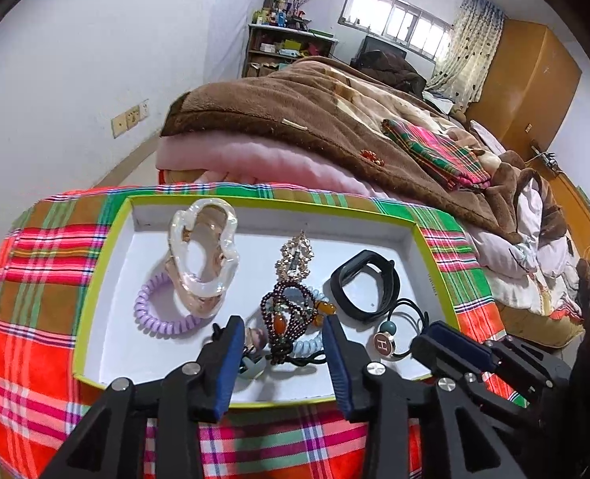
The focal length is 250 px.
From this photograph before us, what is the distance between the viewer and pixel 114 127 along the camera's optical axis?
73.3 centimetres

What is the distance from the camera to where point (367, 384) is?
2.72 inches

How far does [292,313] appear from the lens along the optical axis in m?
0.158

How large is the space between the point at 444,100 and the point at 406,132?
6.378 feet

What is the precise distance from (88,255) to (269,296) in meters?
0.166

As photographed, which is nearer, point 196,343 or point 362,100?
point 196,343

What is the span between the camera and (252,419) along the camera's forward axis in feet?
0.397

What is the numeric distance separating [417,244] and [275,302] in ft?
0.533

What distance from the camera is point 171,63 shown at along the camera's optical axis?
2.939ft

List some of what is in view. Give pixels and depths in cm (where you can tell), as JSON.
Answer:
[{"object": "pale blue spiral tie", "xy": [306, 347]}, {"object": "lilac spiral hair tie", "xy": [158, 315]}, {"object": "black fitness band", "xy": [365, 284]}, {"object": "plaid cloth", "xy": [43, 288]}, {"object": "dark red bead bracelet", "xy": [290, 315]}, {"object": "gold filigree hair clip", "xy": [296, 251], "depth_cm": 20.8}]

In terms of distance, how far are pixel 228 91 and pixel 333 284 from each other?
0.374m

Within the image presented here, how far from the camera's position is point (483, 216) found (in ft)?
1.482

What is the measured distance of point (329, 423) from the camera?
0.129 meters

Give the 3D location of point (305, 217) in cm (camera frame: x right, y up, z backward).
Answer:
(0.9, 2.0, -21.9)

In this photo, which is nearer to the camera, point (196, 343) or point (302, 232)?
point (196, 343)

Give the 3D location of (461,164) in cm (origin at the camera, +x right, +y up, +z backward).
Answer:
(55.9, 26.1, -65.8)

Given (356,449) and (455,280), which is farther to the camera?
(455,280)

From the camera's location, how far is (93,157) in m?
0.679
